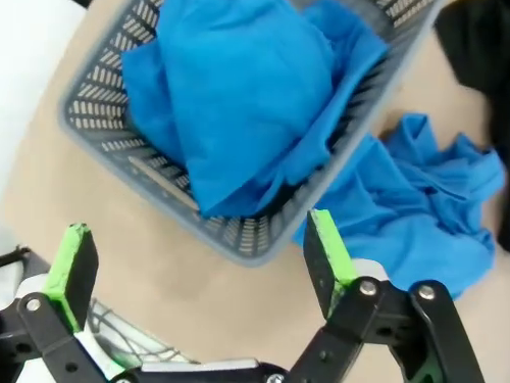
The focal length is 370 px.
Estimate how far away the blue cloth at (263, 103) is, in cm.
30.7
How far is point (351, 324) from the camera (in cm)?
8.0
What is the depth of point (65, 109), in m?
0.310
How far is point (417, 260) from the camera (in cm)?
30.0
